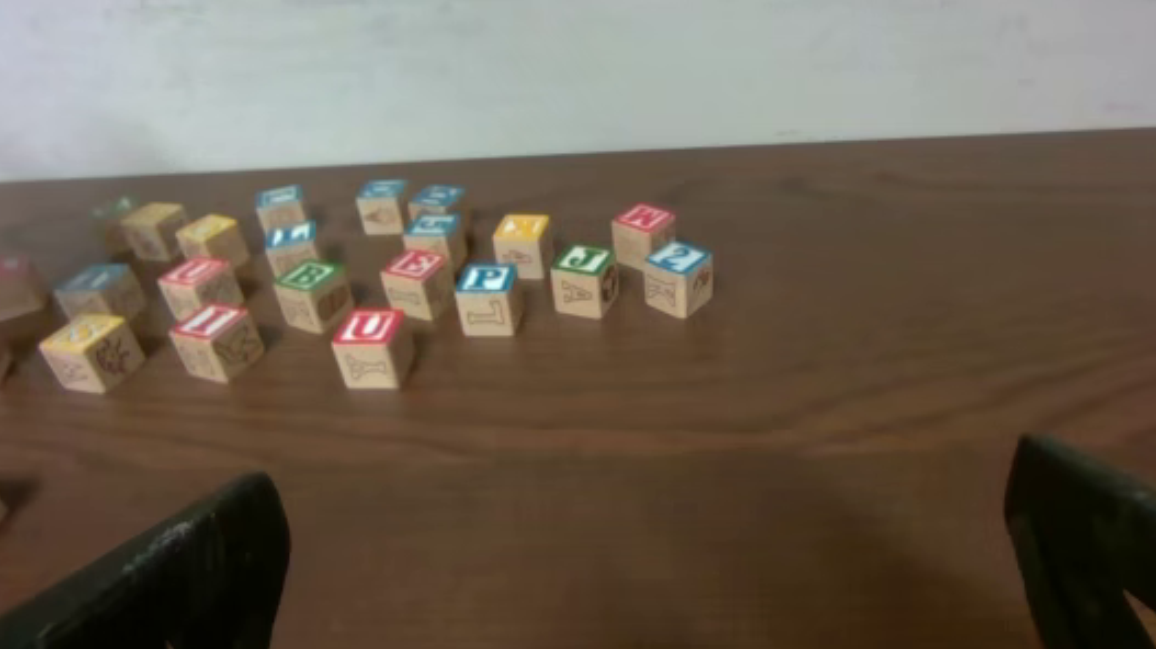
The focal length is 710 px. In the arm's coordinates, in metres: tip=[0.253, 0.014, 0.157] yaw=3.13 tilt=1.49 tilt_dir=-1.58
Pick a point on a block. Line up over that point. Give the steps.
Block: at (93, 351)
Going straight down, the gripper lands: below the image
Error right in the image ≈ -0.292 m
Error up in the image ≈ 0.235 m
Image right, in the arm's axes = (cos(yaw), sin(yaw)) = (cos(3.13), sin(3.13)) = (-1.000, 0.012)
Image up, in the arm's axes = (-sin(yaw), cos(yaw)) = (-0.012, -1.000)
Move = error right × image right + error up × image up = -0.292 × (-1.000, 0.012) + 0.235 × (-0.012, -1.000) = (0.289, -0.239) m
Target = tip + move = (0.253, 0.014) + (0.289, -0.239) = (0.542, -0.225) m
Distance to move = √(0.289² + (-0.239)²) = 0.375 m
Lined up already (within 0.02 m)? 0.375 ≥ 0.02, so no
